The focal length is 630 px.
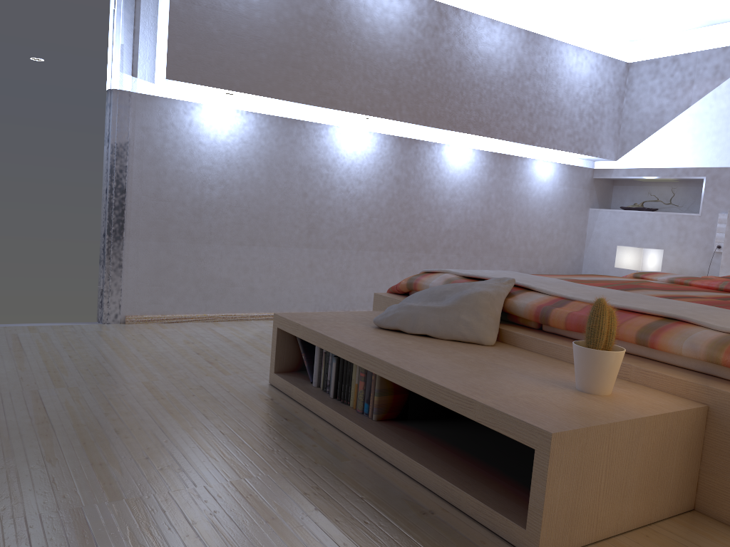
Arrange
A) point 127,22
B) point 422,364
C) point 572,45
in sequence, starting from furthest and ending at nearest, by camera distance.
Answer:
point 572,45 > point 127,22 > point 422,364

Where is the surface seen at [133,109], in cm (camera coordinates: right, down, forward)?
(-129, -92, 352)

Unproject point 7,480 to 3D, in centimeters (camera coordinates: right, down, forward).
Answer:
(-92, 53, 163)

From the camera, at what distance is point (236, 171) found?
12.8ft

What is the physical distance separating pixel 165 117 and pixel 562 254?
357 centimetres

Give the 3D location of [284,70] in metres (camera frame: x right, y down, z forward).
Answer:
(-0.47, -1.20, 3.74)

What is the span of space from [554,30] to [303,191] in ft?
7.91

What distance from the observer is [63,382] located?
2474mm

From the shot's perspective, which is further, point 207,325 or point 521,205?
point 521,205

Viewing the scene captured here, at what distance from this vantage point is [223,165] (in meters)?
3.84

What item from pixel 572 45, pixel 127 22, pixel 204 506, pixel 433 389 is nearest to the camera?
pixel 204 506

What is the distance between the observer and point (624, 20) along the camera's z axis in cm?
486

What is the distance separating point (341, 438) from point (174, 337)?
1.60 meters

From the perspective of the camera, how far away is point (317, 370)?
249 cm

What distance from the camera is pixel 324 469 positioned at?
6.09ft

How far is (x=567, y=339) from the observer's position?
2316mm

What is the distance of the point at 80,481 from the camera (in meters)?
1.65

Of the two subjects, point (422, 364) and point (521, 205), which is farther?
point (521, 205)

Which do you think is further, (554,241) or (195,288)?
(554,241)

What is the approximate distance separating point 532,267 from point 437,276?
2.66 m

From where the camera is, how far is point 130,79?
137 inches

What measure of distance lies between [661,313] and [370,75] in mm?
2576

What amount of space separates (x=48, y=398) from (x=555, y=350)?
1814 millimetres
